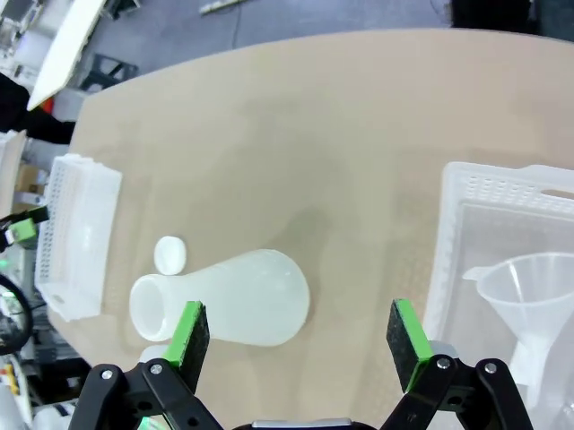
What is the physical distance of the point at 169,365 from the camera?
3.56 inches

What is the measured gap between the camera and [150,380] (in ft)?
0.27

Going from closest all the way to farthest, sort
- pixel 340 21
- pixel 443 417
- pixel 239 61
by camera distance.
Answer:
pixel 443 417 → pixel 239 61 → pixel 340 21

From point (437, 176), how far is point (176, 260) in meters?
0.34

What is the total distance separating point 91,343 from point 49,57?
4.245 feet

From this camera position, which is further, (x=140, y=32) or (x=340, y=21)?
(x=140, y=32)

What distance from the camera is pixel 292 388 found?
1.082ft

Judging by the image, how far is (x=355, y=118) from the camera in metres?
0.34

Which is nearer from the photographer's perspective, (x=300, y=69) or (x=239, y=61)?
(x=300, y=69)

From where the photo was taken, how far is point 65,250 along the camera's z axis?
613mm

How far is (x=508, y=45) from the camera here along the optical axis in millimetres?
265

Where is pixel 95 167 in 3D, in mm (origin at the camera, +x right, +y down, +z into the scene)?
(-320, -86, 472)

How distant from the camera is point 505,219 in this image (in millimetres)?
255

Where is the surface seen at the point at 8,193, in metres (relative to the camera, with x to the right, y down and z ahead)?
(-1.264, -0.121, 1.079)

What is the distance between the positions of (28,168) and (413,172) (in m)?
3.46

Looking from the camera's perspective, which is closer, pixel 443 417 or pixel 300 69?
pixel 443 417

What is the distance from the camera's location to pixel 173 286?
0.21 meters

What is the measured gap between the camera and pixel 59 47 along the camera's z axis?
38.59 inches

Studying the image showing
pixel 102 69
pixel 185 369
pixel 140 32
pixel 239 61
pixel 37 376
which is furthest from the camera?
pixel 140 32

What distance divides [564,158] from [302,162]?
11.19 inches

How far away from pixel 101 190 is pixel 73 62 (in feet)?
2.27

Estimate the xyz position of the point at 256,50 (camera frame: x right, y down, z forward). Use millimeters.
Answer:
(-45, -244, 426)

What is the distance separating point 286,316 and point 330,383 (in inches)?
3.59
